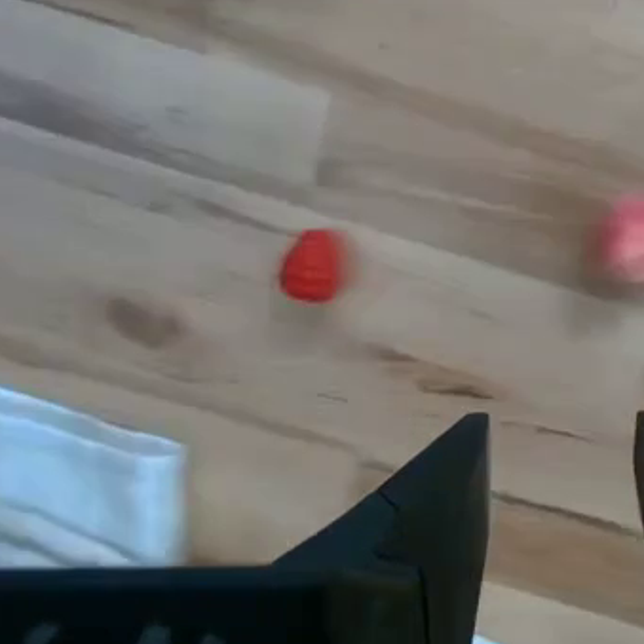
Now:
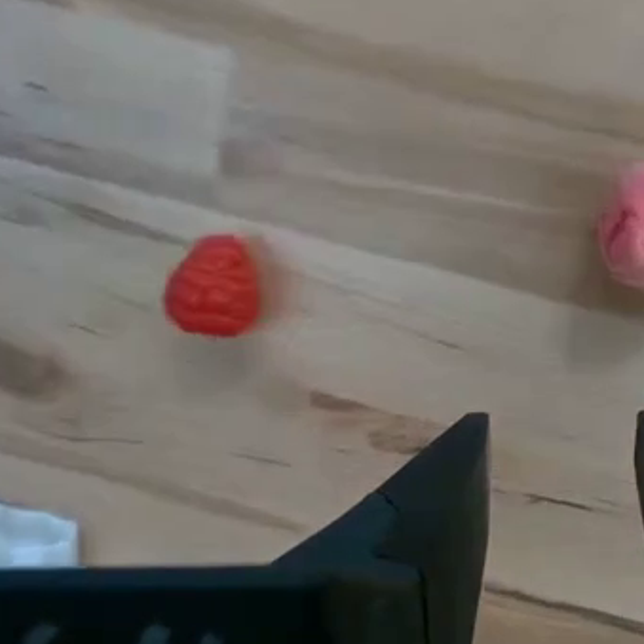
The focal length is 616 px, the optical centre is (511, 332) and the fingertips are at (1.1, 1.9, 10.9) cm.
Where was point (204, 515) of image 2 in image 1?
[287, 441]
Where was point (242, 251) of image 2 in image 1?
[332, 242]
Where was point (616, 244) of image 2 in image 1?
[605, 251]
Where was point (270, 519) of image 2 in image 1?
[339, 444]
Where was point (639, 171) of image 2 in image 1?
[623, 200]
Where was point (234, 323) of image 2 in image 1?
[322, 295]
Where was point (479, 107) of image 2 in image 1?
[511, 146]
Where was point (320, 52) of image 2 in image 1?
[397, 100]
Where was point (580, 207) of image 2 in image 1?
[578, 220]
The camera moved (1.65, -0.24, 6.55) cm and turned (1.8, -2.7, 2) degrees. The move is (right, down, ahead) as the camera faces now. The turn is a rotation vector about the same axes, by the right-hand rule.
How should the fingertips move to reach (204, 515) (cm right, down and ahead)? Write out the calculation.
Match in image 1: (287, 441)
Lens distortion: small
Without the rotation = (287, 441) rotated by (-1.8, 2.7, -2) degrees = (322, 466)
Parallax in x = 322 - 204 = 118 px
Pixels from centre = 322 - 511 = -189 px
Depth = (focal length · move right - pixels from centre · move ahead) / parallax = (616 · 1.65 - (-189) · 6.55) / 118 = (1016.4 - (-1237.95)) / 118 = 2254.35 / 118 = 19.1 cm
Right of the camera ≈ -9.6 cm
Down from the camera ≈ 5.8 cm
From the fingertips = (right, down, depth) - fingertips = (-9.6, 5.8, 19.1) - (1.1, 1.9, 10.9) = (-10.7, 3.9, 8.2) cm
Between the fingers? no
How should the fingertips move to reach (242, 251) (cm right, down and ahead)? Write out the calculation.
Match in image 1: (332, 242)
Lens distortion: small
Without the rotation = (332, 242) rotated by (-1.8, 2.7, -2) degrees = (361, 268)
Parallax in x = 361 - 242 = 119 px
Pixels from centre = 361 - 511 = -150 px
Depth = (focal length · move right - pixels from centre · move ahead) / parallax = (616 · 1.65 - (-150) · 6.55) / 119 = (1016.4 - (-982.5)) / 119 = 1998.9 / 119 = 16.8 cm
Right of the camera = (x - centre x) · depth / focal length = (242 - 511) · 16.8 / 616 = -7.3 cm
Down from the camera = (y - centre y) · depth / focal length = (251 - 332) · 16.8 / 616 = -2.2 cm
From the fingertips = (right, down, depth) - fingertips = (-7.3, -2.2, 16.8) - (1.1, 1.9, 10.9) = (-8.4, -4.1, 5.9) cm
Between the fingers? no
